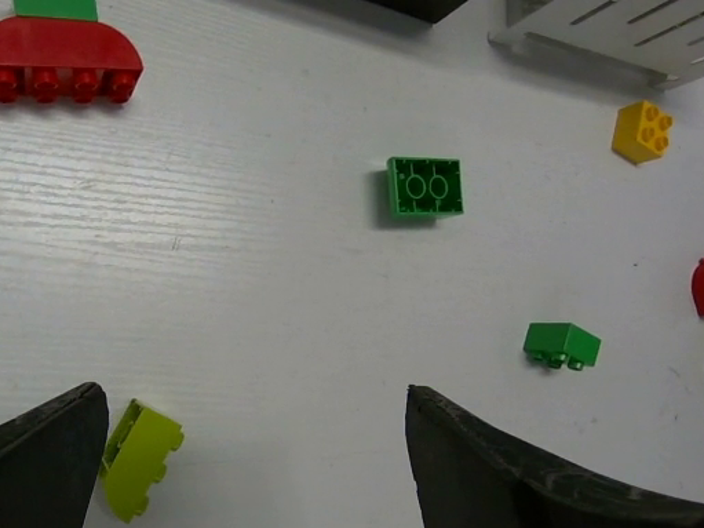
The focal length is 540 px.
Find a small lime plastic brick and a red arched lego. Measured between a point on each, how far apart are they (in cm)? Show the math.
Small lime plastic brick: pixel (141, 441), depth ≈ 23.4 cm
Red arched lego: pixel (43, 58), depth ≈ 21.3 cm
Difference in the image plane ≈ 16.0 cm
Depth difference = 23.4 - 21.3 = 2.1 cm
Straight-line distance = √(difference in the image plane² + depth difference²) = √(16.0² + 2.1²) = 16.1 cm
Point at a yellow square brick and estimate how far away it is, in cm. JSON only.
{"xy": [639, 141], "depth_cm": 38.5}
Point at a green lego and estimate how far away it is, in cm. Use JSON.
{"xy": [557, 343], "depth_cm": 34.4}
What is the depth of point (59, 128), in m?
0.246
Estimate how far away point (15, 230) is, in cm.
23.9
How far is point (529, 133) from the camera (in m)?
0.364
